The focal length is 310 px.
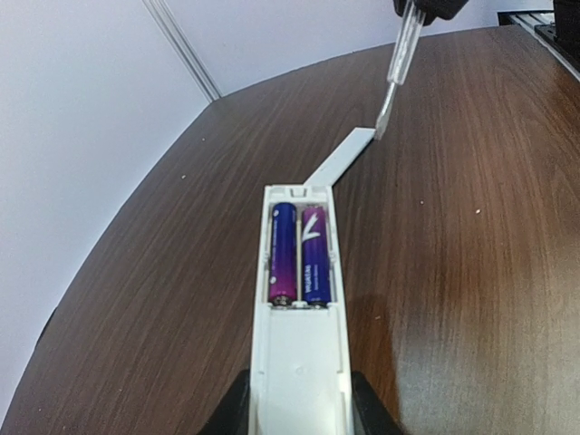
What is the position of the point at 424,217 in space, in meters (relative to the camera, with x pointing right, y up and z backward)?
(0.088, 0.007, -0.200)

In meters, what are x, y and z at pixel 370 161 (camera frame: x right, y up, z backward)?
(0.065, 0.059, -0.267)

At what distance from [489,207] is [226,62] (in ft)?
2.288

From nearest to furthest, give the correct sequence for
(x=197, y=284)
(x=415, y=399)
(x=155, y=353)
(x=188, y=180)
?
(x=415, y=399) < (x=155, y=353) < (x=197, y=284) < (x=188, y=180)

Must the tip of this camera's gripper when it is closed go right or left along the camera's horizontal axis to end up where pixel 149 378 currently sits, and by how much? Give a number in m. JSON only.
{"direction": "left", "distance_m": 0.122}

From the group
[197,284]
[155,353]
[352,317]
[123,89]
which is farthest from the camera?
[123,89]

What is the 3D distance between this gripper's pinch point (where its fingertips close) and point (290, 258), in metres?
0.044

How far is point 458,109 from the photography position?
0.870 ft

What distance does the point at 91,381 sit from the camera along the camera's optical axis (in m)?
0.232

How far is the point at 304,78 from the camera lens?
0.516m

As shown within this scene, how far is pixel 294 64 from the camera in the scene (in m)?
0.625

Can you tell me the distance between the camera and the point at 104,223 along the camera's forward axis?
48.3cm

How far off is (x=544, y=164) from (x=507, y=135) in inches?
1.90

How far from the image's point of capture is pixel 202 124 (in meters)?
0.600

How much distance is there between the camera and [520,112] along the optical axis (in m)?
0.222

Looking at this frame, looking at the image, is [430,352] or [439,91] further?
[439,91]

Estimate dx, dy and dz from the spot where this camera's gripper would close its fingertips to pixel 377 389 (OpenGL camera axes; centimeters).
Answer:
(4.0, -3.2, -4.7)

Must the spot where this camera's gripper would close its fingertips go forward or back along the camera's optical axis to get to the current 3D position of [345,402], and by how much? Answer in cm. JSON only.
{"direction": "back", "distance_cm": 1.8}

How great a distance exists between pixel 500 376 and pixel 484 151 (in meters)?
0.176

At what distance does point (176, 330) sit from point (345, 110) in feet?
1.011

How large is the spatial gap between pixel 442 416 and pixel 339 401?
0.082 metres

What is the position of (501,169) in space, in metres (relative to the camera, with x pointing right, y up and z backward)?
(0.154, 0.043, -0.193)

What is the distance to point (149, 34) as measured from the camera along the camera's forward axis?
581 mm

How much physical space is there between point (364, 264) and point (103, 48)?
0.678 m

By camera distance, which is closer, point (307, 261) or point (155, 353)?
point (307, 261)

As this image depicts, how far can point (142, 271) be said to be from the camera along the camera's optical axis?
1.036 feet

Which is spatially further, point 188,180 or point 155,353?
point 188,180
